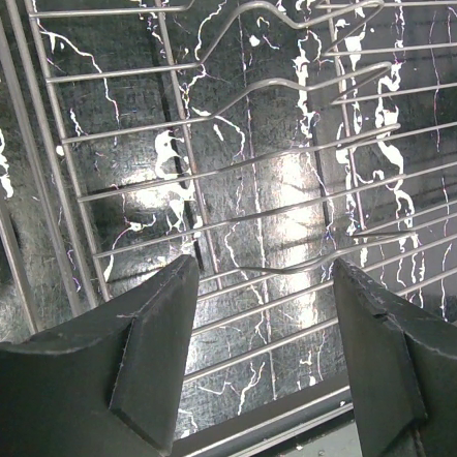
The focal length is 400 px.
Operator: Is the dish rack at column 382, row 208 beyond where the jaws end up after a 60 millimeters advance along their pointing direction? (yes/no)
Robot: Yes
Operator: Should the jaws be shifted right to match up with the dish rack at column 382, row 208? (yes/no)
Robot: Yes
